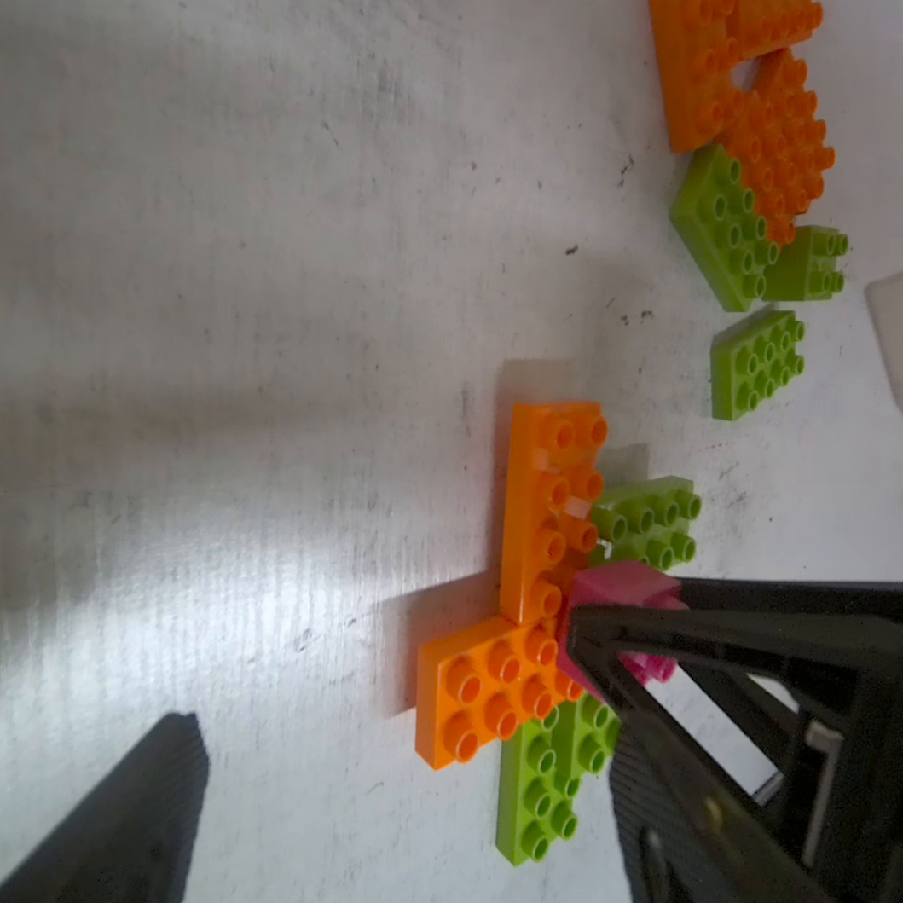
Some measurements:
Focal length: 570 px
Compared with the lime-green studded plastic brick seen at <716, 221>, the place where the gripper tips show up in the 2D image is lower.
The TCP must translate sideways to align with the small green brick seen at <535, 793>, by 44mm to the right.
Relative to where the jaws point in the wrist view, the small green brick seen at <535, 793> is 111mm down.
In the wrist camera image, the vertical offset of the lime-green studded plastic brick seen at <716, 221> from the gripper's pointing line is 54mm up.
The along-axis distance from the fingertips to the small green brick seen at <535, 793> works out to 61mm.
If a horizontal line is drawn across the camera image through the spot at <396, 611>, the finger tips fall below it.
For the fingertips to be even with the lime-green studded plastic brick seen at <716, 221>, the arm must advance 160mm.
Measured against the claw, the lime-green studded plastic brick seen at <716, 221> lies right.
